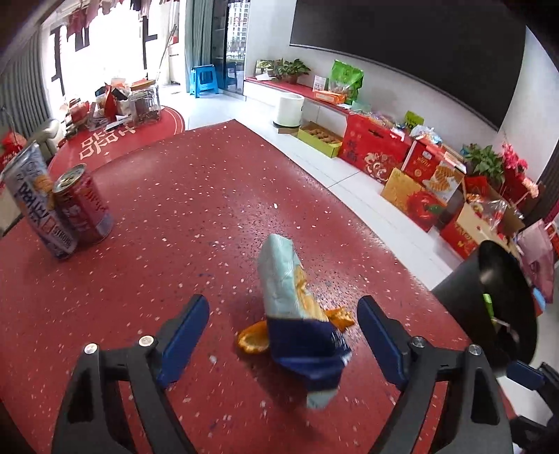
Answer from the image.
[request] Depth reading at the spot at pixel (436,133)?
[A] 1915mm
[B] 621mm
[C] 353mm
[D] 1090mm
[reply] [D]
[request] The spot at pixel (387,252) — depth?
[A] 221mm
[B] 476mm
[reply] [A]
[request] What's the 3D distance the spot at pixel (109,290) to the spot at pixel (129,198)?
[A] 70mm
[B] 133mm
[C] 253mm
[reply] [B]
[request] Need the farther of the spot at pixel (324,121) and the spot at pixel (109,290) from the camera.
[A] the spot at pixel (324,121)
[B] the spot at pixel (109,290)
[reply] [A]
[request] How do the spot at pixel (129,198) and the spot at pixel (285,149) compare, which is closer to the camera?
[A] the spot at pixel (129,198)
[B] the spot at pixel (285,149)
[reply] [A]
